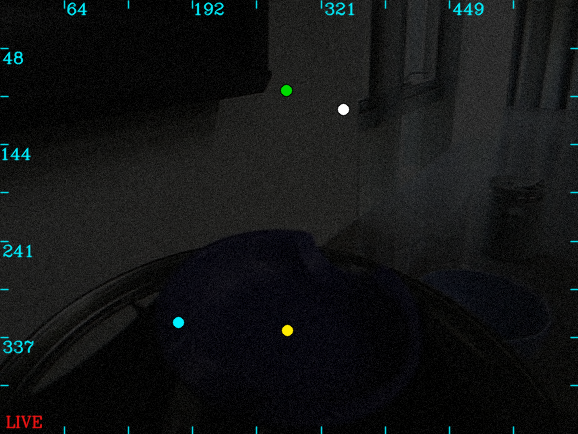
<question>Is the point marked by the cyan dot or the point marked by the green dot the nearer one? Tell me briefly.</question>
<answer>the point marked by the cyan dot</answer>
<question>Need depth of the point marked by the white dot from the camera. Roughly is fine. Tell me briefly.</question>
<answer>Maybe 742 mm.</answer>
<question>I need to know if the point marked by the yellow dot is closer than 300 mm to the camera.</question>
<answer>Yes.</answer>
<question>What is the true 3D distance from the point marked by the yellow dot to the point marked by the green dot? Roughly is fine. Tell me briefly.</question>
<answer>About 515 mm apart.</answer>
